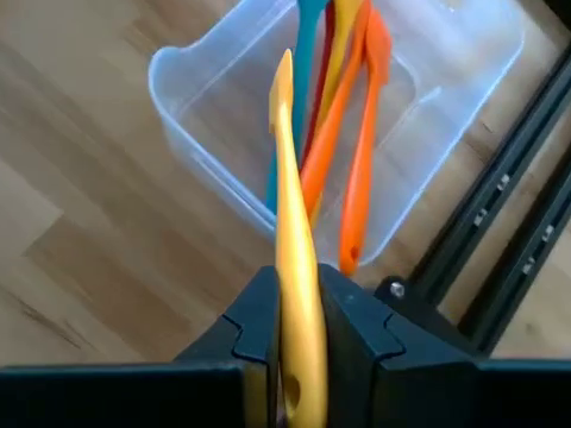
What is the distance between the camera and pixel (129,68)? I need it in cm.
Maybe 24.2cm.
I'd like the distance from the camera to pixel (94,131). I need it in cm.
Maybe 23.1cm.
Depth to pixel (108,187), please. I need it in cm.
Looks like 23.1cm.
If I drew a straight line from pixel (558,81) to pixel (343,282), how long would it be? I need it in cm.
Close to 34.9cm.
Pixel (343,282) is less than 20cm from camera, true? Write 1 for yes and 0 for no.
1
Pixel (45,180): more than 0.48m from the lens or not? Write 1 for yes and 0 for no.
0
